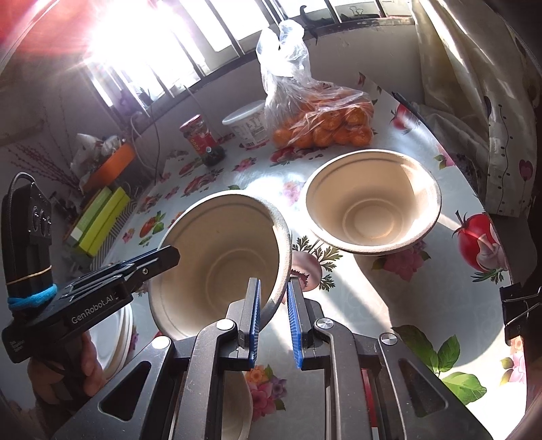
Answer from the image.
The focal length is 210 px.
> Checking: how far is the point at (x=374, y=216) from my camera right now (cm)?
Depth: 20.3 centimetres.
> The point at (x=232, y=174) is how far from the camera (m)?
I'd say 0.424 metres.
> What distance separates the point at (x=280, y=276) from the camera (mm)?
I'd estimate 119 millimetres.
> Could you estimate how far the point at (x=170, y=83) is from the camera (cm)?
Maybe 51.3 centimetres.
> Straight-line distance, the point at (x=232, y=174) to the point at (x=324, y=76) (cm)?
36.8 centimetres
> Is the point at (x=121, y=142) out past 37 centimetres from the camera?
Yes
